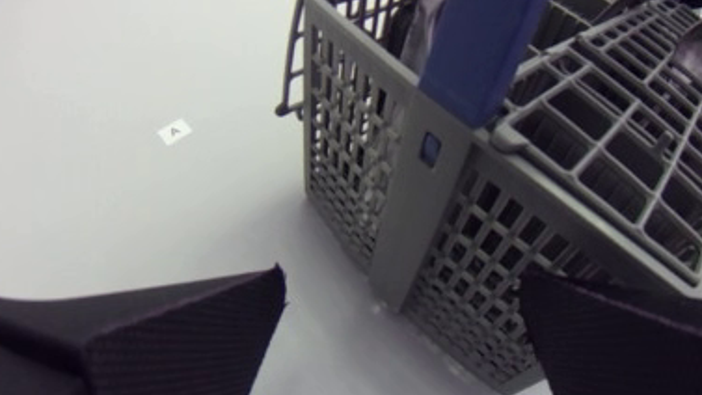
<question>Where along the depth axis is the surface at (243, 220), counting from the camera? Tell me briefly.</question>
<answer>The distance from the camera to the surface at (243, 220) is 209 millimeters.</answer>
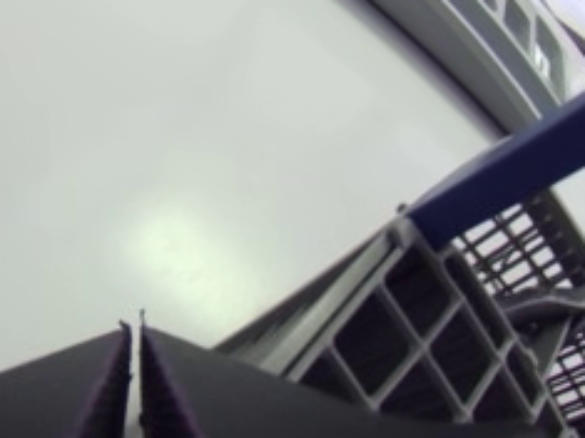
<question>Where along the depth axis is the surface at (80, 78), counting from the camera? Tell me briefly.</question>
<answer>The distance from the camera to the surface at (80, 78) is 245 millimeters.</answer>
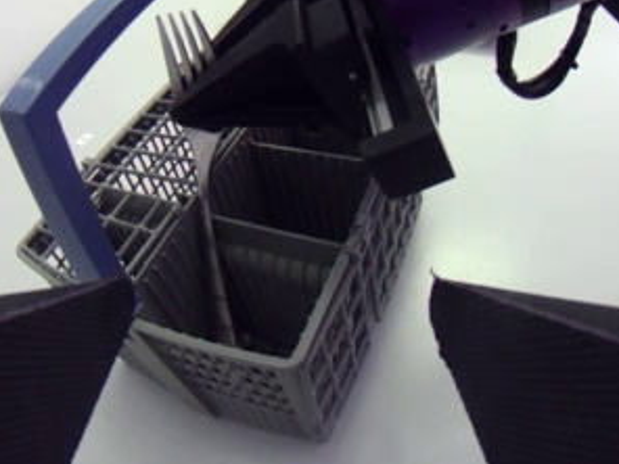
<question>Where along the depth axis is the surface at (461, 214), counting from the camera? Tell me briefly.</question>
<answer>The distance from the camera to the surface at (461, 214) is 330 millimeters.</answer>
